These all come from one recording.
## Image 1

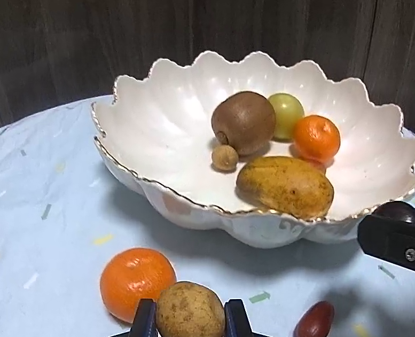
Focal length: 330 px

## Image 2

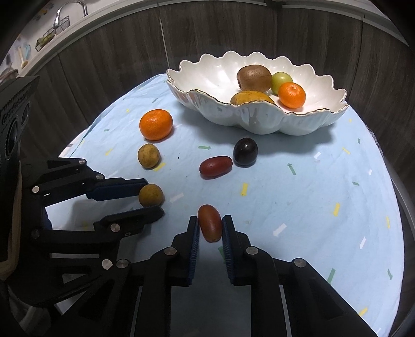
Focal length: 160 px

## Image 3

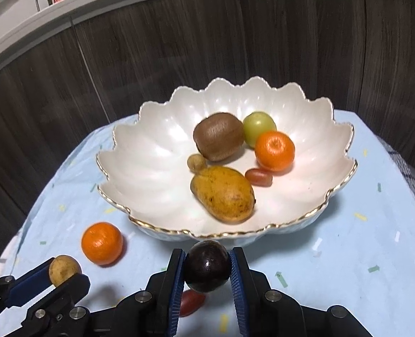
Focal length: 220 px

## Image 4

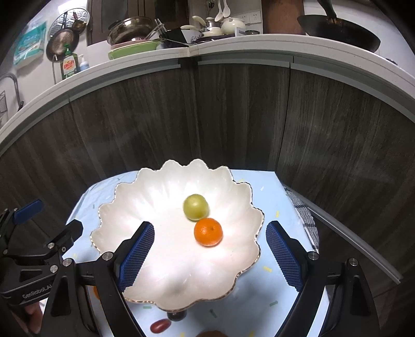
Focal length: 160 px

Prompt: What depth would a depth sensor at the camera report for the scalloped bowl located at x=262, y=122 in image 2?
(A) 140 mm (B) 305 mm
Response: A

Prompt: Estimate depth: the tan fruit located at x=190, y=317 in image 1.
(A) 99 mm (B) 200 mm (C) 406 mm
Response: A

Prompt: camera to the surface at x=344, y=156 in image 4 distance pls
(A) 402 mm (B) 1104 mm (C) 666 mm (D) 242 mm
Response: D

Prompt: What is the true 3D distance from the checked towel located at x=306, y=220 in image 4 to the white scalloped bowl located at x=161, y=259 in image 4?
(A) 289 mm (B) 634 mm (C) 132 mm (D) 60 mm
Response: A

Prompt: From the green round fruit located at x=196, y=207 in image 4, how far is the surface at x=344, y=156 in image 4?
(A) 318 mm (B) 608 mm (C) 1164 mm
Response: A

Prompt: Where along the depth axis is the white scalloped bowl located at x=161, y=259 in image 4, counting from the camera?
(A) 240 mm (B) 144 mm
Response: A

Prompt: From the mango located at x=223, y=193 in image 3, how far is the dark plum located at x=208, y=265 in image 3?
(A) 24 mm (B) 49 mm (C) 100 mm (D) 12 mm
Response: C

